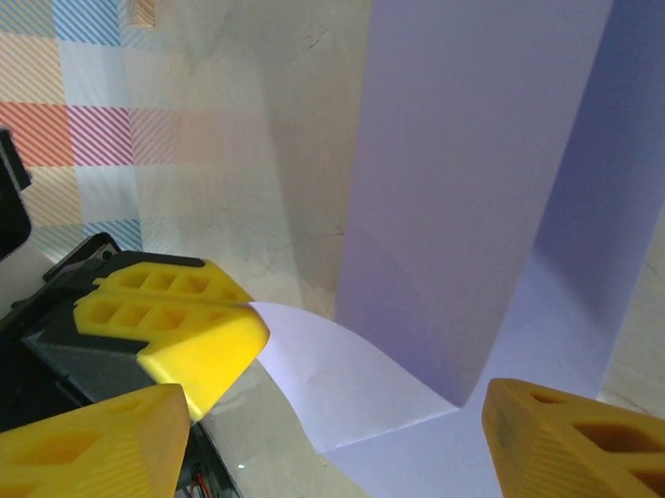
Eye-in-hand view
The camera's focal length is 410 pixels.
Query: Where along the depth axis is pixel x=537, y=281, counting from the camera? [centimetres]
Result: 10.2 cm
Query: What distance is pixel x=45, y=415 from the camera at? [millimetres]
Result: 139 mm
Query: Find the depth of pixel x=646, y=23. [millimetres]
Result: 77 mm
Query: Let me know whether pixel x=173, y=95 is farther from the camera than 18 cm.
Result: yes
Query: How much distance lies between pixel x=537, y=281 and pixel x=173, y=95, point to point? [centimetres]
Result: 36.0 cm
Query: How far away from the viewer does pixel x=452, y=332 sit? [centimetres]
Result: 12.8 cm
